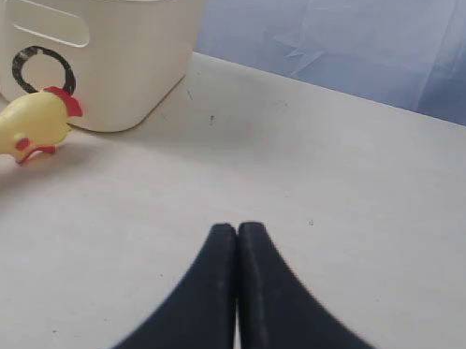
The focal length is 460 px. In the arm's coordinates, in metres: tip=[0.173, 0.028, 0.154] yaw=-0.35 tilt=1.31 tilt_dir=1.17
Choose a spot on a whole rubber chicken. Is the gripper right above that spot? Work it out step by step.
Whole rubber chicken: pixel (31, 124)
Spot straight below the gripper: below the picture
Error right in the picture ≈ -0.137 m
Error up in the picture ≈ 0.232 m
Picture right, in the arm's axes = (cos(yaw), sin(yaw)) = (cos(-0.35), sin(-0.35)) = (0.939, -0.343)
Picture up, in the arm's axes = (-sin(yaw), cos(yaw)) = (0.343, 0.939)
Move = error right × picture right + error up × picture up = -0.137 × (0.939, -0.343) + 0.232 × (0.343, 0.939) = (-0.049, 0.265) m
New position = tip + move = (0.173, 0.028) + (-0.049, 0.265) = (0.124, 0.293) m
Distance to move = √((-0.049)² + 0.265²) = 0.269 m
Lined up (within 0.02 m)? 0.269 ≥ 0.02, so no
